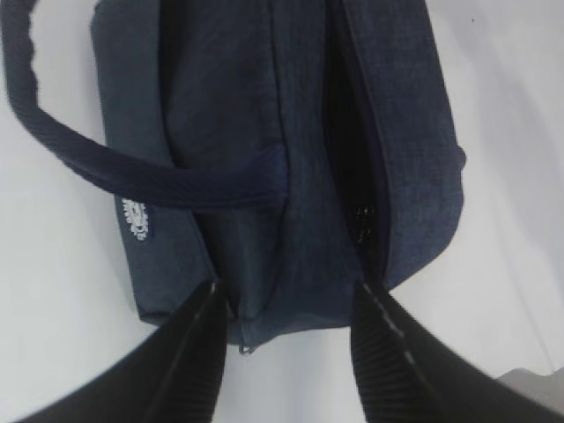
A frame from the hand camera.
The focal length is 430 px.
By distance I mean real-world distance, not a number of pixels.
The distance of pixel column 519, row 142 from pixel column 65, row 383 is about 42.8 cm.
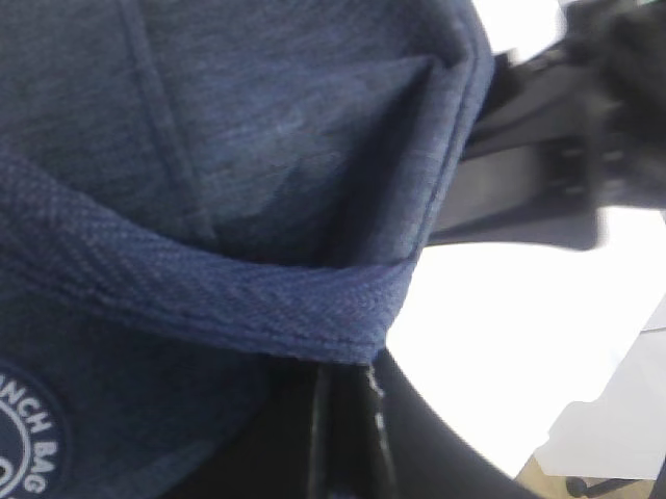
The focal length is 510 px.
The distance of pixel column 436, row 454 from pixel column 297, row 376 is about 3.1 cm.
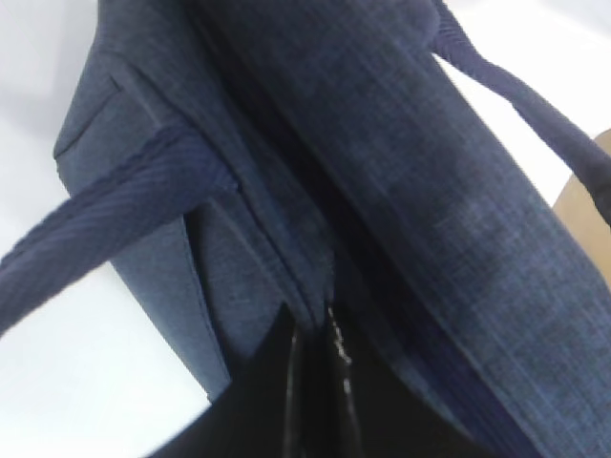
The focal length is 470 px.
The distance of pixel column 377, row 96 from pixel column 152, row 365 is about 24.3 cm.
